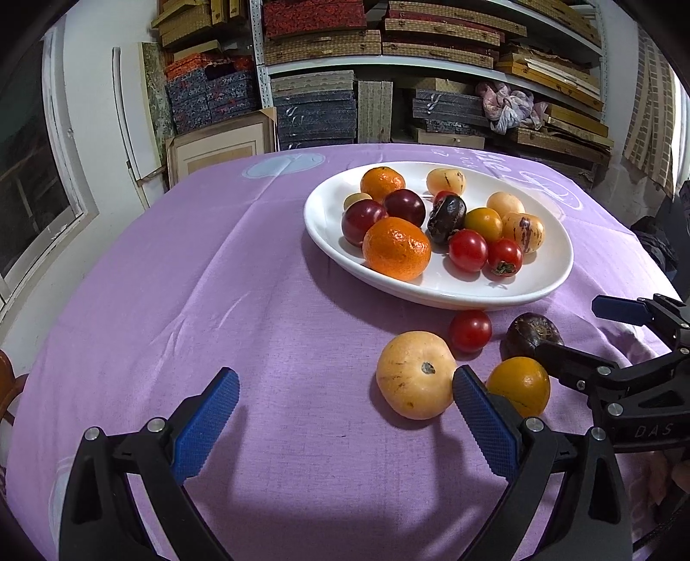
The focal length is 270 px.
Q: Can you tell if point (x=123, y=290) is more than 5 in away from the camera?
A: Yes
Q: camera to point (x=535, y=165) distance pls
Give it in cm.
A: Point (x=535, y=165) sits about 48.8 cm away.
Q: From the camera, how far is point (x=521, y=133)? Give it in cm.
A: It's 85.8 cm away.
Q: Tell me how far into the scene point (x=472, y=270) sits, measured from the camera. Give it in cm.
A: Depth: 18.3 cm.
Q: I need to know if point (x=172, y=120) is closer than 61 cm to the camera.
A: No
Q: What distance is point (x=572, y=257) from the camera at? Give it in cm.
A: I'd say 15.7 cm.
